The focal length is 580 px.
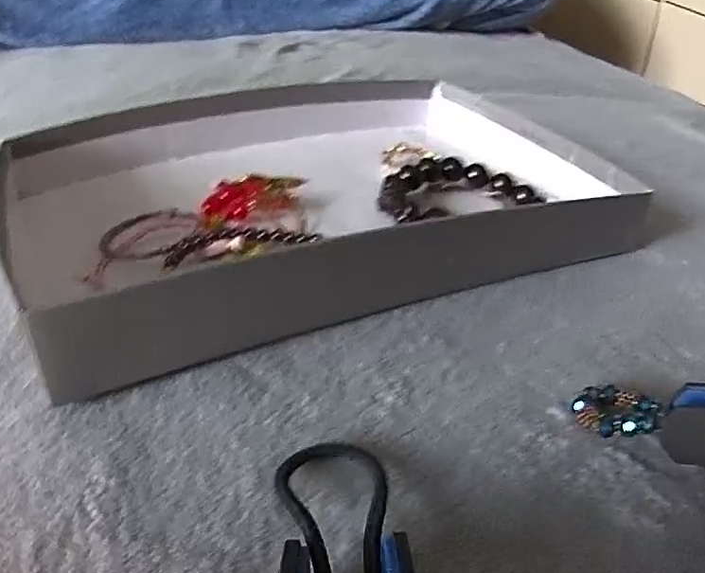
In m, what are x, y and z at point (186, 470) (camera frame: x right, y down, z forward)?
(-0.045, 0.048, 0.146)

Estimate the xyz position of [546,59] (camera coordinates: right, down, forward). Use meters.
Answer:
(0.306, -0.381, 0.864)

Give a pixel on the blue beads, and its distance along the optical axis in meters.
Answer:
[619,412], 0.171 meters

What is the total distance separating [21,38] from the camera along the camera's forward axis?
2.549 feet

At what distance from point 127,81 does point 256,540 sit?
1.652 ft

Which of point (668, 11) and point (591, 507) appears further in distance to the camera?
point (668, 11)

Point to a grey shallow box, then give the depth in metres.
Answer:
(349, 306), 0.201 metres

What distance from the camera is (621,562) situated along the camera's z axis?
0.129 meters

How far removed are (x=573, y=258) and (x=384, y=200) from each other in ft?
0.304

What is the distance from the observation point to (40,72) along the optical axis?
1.933 feet

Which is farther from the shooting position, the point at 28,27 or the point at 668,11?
the point at 668,11

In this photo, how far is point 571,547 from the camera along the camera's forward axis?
0.133 metres

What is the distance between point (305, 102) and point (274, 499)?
277mm

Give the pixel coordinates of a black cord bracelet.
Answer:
[335,476]

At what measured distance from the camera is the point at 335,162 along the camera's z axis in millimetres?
335

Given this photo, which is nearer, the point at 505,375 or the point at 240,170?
the point at 505,375

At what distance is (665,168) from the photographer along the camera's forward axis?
1.493 feet

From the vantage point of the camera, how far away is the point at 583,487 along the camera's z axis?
5.94 inches

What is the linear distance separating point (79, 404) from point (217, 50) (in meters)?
0.584

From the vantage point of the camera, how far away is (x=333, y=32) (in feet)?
3.003
